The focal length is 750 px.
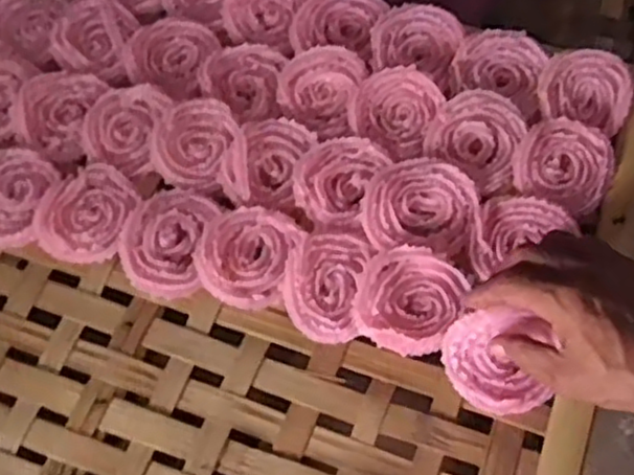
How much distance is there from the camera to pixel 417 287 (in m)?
0.51

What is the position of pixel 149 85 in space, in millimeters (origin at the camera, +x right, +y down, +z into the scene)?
(-125, -115, 591)

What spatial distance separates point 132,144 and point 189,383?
0.18 m

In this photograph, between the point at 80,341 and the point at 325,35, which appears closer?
the point at 80,341

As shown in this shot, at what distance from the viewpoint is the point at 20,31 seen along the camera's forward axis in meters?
0.63

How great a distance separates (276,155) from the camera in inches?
22.19

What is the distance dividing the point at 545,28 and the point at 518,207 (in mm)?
186

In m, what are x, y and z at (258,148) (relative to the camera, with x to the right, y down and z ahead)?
(-0.041, -0.065, 0.563)

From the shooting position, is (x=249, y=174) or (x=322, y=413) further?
(x=249, y=174)

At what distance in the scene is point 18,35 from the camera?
0.63 metres

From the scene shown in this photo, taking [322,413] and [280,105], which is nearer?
[322,413]

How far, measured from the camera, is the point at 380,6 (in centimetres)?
59.3

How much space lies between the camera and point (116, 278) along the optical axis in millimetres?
546

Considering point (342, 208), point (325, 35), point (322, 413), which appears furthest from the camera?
point (325, 35)

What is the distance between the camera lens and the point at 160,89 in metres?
0.59

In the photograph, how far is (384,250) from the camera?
52.0 centimetres

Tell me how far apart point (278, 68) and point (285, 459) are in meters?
0.29

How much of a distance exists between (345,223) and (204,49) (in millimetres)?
183

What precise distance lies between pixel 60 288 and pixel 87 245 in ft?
0.12

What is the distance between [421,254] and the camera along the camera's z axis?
508 mm

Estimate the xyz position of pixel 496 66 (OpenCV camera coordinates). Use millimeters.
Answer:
(137, -130, 563)

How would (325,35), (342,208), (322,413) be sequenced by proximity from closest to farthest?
(322,413)
(342,208)
(325,35)

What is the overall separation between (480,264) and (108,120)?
0.30m
